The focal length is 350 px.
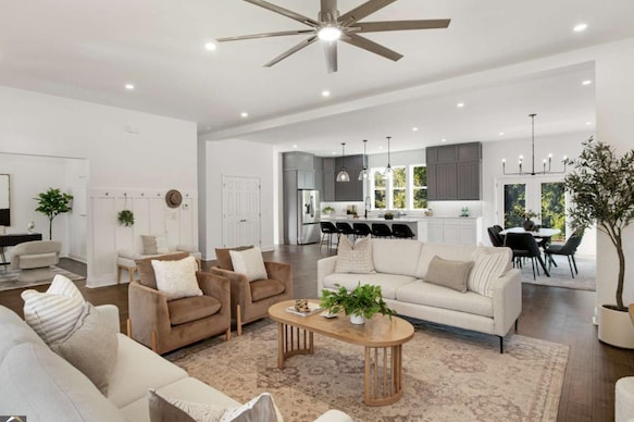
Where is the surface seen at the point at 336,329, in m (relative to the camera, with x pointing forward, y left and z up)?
(2.73, -0.15, -0.91)

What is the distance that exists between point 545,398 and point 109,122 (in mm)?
6978

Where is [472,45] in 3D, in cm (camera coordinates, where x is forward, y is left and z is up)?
(379, -166, 178)

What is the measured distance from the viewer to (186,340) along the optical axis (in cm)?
326

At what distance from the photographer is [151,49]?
3.76 metres

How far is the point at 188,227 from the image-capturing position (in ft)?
23.8

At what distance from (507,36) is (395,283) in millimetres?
2857

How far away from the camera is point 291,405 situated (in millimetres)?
2496

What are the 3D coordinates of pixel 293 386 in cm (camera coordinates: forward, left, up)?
(275, 19, -137)

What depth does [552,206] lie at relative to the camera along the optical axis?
8972 millimetres

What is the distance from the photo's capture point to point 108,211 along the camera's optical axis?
602cm

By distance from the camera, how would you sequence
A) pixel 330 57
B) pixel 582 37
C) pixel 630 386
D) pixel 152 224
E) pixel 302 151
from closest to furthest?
1. pixel 630 386
2. pixel 330 57
3. pixel 582 37
4. pixel 152 224
5. pixel 302 151

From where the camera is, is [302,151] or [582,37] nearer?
[582,37]

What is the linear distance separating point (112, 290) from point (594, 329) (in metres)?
6.58

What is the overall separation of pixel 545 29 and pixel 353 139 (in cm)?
593

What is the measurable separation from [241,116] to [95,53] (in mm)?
3137

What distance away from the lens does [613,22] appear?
3359mm

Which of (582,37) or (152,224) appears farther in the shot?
(152,224)

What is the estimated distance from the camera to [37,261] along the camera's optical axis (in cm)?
603

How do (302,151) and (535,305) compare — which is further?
(302,151)

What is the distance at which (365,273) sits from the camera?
4.54m

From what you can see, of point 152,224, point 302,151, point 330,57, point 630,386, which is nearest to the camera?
point 630,386

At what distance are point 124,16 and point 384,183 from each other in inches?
377
